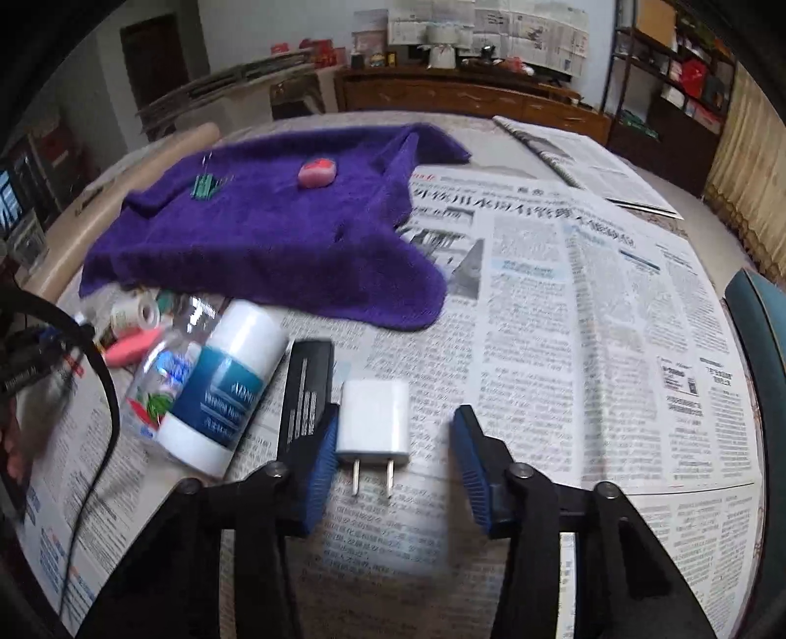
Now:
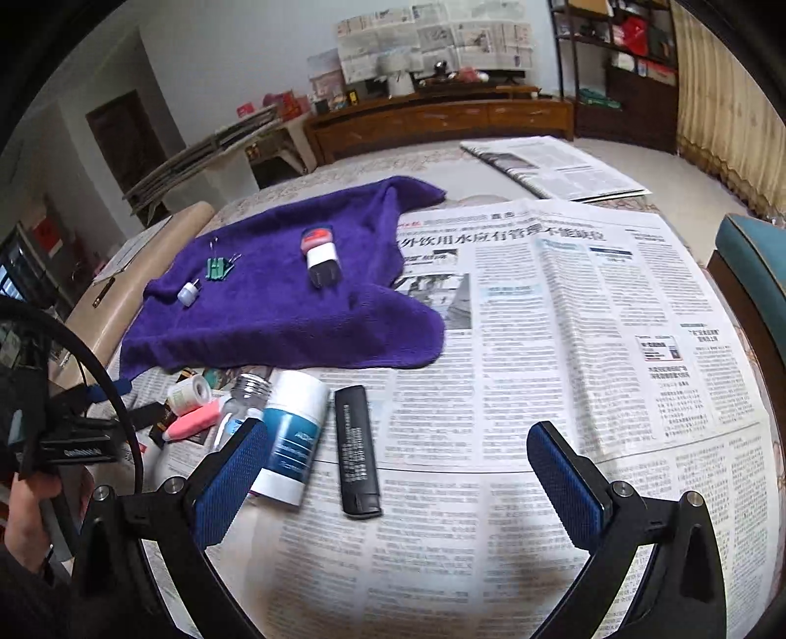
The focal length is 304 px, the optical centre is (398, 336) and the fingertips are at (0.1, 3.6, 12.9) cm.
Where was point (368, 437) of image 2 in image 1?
[324, 407]
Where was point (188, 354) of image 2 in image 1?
[144, 270]
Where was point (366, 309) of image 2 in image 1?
[354, 247]
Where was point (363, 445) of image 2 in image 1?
[316, 415]
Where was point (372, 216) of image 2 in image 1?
[385, 158]
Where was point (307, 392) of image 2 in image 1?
[258, 334]
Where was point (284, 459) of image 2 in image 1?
[211, 416]
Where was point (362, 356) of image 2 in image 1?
[338, 303]
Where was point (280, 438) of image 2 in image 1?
[212, 387]
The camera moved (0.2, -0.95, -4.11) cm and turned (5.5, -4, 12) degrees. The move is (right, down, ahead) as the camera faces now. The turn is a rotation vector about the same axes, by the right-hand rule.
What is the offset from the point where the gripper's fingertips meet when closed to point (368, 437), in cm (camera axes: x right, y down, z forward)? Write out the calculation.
Same point in image 1: (324, 407)
Lens distortion: too large to triangulate
Depth ≈ 16.2 cm
Right of the camera ≈ -1.7 cm
Down from the camera ≈ 5.7 cm
From the fingertips = (right, down, depth) − fingertips = (-1.7, 5.7, 16.2) − (0.1, 3.6, 12.9) = (-1.8, 2.1, 3.3) cm
Between the fingers? no
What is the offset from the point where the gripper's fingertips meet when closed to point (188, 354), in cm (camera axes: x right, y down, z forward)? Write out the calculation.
Same point in image 1: (144, 270)
Lens distortion: too large to triangulate
Depth ≈ 23.0 cm
Right of the camera ≈ -19.4 cm
Down from the camera ≈ 1.7 cm
From the fingertips = (right, down, depth) − fingertips = (-19.4, 1.7, 23.0) − (0.1, 3.6, 12.9) = (-19.5, -1.9, 10.1) cm
Between the fingers? no
